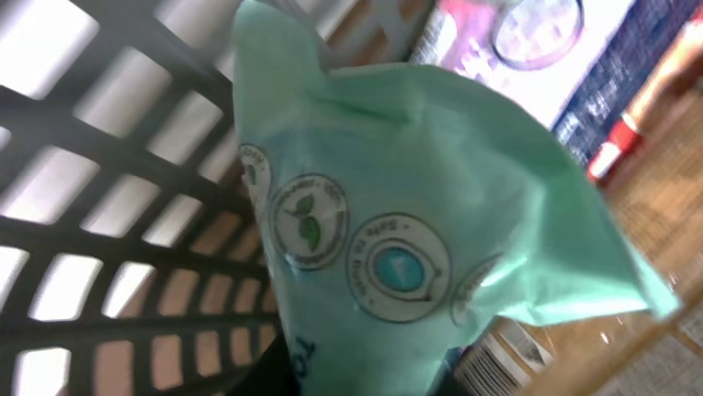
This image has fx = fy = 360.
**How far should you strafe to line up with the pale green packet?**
right by 1.1 cm

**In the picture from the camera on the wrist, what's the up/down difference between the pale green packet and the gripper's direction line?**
up by 4.0 cm

